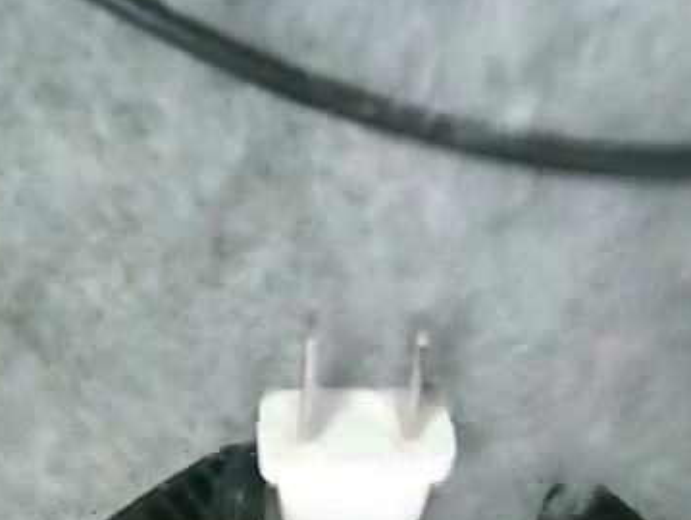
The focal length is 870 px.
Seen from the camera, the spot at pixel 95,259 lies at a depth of 114mm.
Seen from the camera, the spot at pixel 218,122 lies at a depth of 107mm.
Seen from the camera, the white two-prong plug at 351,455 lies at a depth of 119mm.
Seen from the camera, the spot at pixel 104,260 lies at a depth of 114mm.
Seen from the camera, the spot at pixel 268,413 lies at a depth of 122mm.
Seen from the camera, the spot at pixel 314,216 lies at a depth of 111mm.
